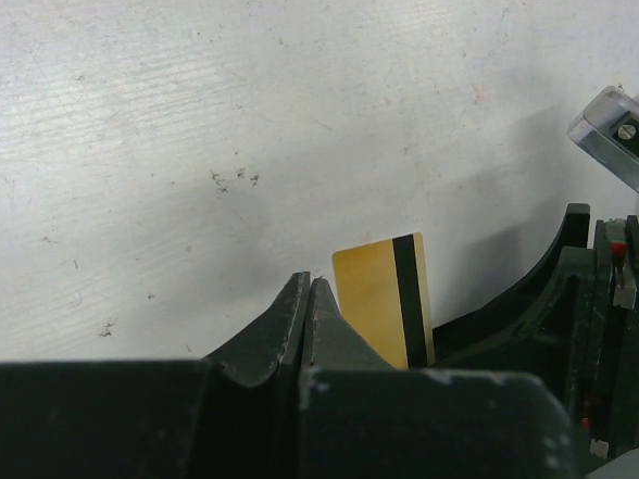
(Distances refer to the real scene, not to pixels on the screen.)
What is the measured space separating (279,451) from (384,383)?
3.7 cm

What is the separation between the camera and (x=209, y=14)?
0.19 meters

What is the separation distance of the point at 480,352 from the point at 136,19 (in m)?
0.22

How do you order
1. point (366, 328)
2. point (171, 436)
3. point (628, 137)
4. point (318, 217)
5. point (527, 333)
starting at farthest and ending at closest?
point (366, 328), point (318, 217), point (527, 333), point (628, 137), point (171, 436)

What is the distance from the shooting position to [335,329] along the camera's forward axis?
96mm

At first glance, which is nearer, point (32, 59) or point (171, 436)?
point (171, 436)

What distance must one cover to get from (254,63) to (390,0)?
76mm

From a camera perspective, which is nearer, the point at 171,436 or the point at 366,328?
the point at 171,436

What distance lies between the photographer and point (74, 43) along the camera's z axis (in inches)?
7.00

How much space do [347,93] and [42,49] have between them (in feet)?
0.44

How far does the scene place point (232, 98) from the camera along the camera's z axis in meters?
0.20

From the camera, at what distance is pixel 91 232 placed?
194 millimetres

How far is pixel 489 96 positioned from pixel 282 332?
201 millimetres

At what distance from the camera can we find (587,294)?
16.4 cm

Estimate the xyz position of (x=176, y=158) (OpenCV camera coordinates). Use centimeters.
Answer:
(-6.6, -3.8, 19.8)

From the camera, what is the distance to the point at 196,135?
7.79 inches

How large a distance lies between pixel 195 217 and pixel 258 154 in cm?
4.3

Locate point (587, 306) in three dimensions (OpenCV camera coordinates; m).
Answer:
(0.105, 0.026, 0.165)

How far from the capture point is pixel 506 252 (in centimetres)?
25.8

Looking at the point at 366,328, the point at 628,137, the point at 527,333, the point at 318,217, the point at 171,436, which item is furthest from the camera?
the point at 366,328

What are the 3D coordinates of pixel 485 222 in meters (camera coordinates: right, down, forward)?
(0.097, -0.010, 0.249)

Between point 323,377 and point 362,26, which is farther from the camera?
point 362,26

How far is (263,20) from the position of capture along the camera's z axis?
196 millimetres
